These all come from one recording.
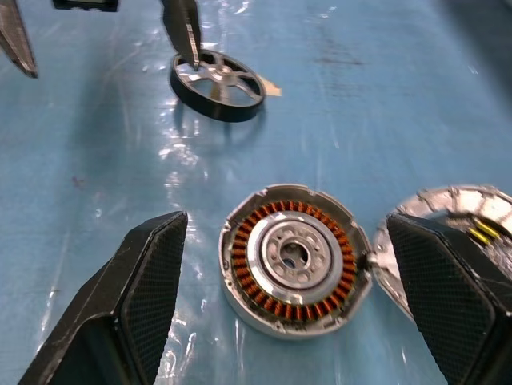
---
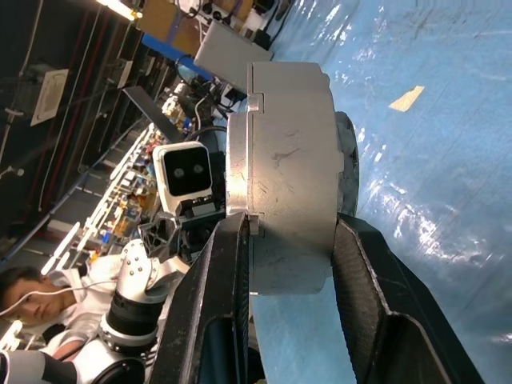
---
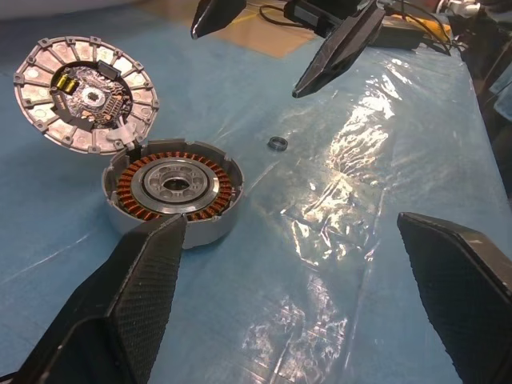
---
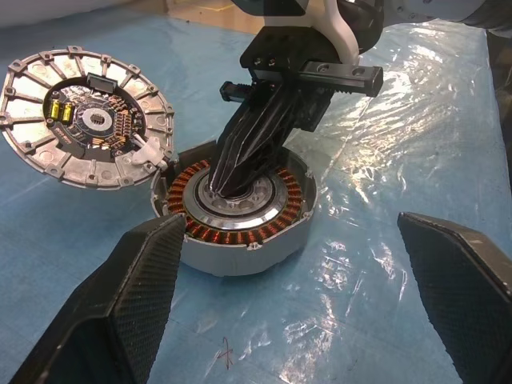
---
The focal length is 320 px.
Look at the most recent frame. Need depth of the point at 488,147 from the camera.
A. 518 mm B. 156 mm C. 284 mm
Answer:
C. 284 mm
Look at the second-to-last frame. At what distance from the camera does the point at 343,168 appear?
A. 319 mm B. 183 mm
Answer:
A. 319 mm
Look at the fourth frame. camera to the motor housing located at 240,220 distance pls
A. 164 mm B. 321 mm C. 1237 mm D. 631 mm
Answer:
A. 164 mm
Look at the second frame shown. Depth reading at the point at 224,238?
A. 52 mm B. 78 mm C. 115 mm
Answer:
B. 78 mm
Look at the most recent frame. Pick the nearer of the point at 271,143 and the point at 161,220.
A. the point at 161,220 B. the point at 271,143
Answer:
A. the point at 161,220
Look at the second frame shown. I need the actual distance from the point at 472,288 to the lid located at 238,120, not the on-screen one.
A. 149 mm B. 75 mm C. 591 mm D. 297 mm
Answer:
A. 149 mm
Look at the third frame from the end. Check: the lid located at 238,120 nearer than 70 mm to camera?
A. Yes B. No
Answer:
B. No
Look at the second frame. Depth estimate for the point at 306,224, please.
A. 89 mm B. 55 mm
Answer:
A. 89 mm
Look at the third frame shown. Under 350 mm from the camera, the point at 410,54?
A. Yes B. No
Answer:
B. No
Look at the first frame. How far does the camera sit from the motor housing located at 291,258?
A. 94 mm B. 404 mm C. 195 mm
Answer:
C. 195 mm
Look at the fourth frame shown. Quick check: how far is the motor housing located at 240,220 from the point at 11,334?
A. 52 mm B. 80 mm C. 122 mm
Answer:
C. 122 mm
